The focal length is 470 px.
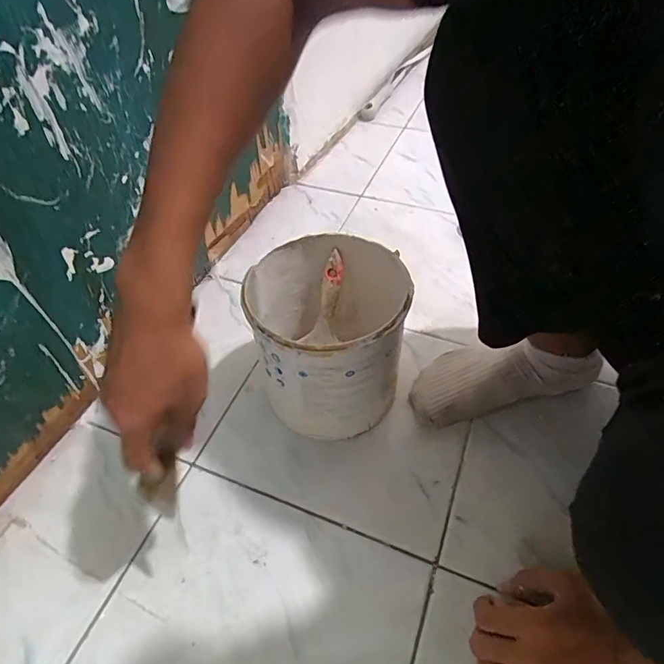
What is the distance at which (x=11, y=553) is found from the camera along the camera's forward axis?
1.645 ft

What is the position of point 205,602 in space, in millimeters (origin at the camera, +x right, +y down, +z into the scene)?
(-126, 269, 464)

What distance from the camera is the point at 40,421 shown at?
0.55 meters

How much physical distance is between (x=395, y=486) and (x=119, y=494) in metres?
0.32

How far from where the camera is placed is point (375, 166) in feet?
3.25

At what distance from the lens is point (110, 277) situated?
573 millimetres

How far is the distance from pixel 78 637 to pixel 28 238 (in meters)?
0.39

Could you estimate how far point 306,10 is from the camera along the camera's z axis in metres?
0.31

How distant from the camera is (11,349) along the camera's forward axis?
0.48 m

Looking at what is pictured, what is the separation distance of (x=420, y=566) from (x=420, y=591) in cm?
2.3

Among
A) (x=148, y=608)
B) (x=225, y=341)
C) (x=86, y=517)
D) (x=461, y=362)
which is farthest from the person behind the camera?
(x=225, y=341)

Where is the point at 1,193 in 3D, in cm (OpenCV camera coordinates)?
(-30.3, -12.7, 42.6)

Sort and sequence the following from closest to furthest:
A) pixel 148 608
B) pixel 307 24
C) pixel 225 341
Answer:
pixel 307 24 → pixel 148 608 → pixel 225 341

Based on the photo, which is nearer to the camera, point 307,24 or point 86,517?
point 307,24

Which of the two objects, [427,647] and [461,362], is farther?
[461,362]

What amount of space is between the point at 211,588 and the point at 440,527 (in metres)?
0.25

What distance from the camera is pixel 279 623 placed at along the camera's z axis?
457mm

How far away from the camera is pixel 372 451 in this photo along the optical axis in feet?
1.88

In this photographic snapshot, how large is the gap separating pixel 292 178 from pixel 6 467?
69.0 centimetres

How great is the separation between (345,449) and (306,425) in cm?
5.8

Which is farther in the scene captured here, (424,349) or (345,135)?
(345,135)

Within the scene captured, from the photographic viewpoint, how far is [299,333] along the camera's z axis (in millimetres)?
659

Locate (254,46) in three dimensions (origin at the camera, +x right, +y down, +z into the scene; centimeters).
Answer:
(-5.3, -19.6, 32.0)
